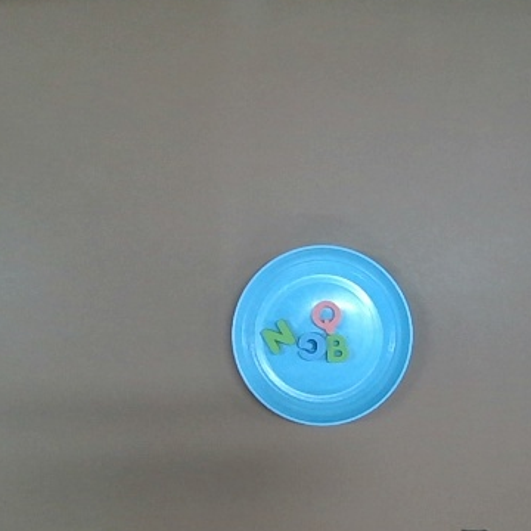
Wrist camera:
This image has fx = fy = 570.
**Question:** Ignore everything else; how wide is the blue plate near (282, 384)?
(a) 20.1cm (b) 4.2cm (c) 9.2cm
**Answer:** (a) 20.1cm

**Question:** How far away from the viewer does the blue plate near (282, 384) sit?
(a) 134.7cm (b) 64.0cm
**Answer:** (b) 64.0cm

